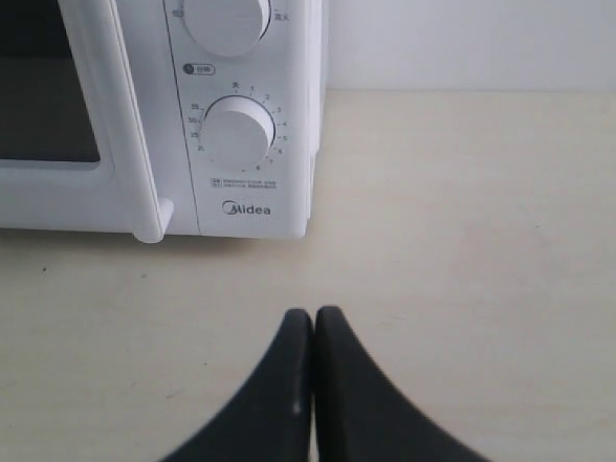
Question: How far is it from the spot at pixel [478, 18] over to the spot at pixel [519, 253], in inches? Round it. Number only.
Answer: 12

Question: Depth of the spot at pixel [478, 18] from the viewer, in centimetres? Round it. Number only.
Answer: 56

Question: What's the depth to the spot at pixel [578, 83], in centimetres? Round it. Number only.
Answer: 61

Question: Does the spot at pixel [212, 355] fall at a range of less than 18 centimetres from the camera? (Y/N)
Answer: N

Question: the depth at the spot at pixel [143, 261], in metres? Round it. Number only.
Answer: 0.40

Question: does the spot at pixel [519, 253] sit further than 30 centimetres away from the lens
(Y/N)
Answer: Y

